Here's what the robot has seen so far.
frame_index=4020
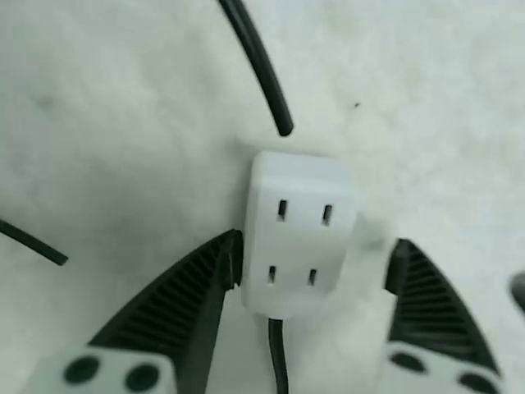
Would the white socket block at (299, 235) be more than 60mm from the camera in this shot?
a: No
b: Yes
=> b
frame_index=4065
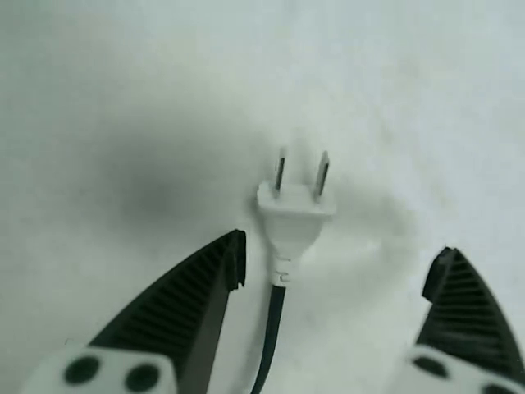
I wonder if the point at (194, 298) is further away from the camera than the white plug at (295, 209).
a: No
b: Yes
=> a
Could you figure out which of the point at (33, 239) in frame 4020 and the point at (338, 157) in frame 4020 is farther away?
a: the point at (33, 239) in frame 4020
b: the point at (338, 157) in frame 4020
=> a
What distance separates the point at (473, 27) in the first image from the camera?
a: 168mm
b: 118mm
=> b
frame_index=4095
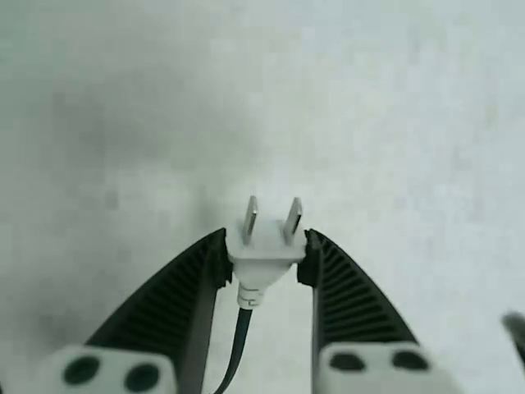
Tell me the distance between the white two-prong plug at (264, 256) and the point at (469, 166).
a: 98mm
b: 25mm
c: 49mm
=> a
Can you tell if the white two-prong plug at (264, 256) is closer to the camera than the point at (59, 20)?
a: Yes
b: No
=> a
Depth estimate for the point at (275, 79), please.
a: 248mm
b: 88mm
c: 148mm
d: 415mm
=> c
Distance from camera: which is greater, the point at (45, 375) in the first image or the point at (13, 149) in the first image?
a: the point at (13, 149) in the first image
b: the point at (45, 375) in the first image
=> a
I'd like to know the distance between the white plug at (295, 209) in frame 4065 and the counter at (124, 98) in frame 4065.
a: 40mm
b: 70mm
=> b
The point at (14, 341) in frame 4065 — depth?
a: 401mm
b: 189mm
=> b
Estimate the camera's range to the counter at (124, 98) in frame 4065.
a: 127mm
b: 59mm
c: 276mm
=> a
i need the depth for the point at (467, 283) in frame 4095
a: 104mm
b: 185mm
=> b
